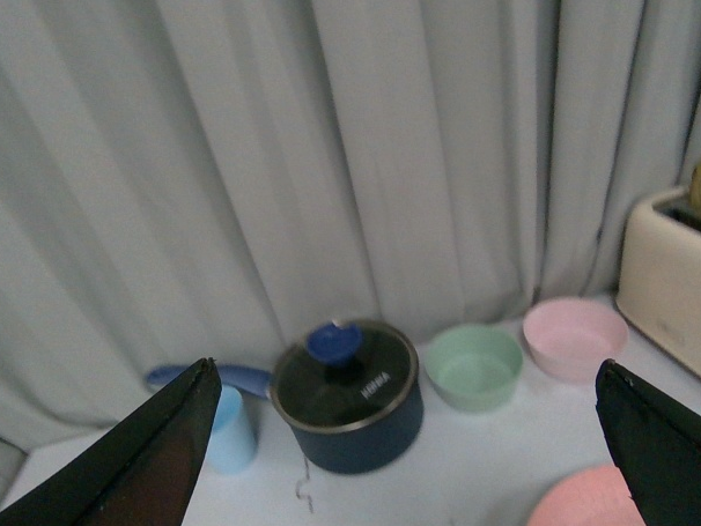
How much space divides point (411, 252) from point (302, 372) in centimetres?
18.5

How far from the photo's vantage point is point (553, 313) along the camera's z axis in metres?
0.595

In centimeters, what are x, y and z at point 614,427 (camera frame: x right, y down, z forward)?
(5.3, 3.3, 9.2)

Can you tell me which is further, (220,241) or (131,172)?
(220,241)

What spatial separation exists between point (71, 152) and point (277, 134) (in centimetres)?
18.6

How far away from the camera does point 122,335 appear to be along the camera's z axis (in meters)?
0.548

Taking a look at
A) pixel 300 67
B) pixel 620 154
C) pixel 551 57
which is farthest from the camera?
pixel 620 154

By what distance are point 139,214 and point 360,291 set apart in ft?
0.846

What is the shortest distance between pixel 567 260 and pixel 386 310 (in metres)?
0.239

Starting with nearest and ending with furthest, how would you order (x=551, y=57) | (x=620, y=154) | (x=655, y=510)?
(x=655, y=510), (x=551, y=57), (x=620, y=154)

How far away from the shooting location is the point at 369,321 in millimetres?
566

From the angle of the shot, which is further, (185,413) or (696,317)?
(696,317)

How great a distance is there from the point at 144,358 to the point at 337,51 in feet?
1.399

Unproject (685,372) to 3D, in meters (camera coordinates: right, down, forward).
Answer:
(0.383, 0.126, 0.519)

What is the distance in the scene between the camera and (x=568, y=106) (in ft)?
1.530

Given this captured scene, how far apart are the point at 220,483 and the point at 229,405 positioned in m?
0.092

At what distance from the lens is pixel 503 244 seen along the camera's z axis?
0.569m

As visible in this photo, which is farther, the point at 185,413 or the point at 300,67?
the point at 300,67

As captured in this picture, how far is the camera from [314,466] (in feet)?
1.728

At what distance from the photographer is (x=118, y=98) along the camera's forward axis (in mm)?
408

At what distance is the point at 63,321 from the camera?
0.510 metres

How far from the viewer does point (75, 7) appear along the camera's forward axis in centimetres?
36.7

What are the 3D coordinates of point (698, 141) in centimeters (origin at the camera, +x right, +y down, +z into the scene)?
(38.9, -13.6, 50.8)
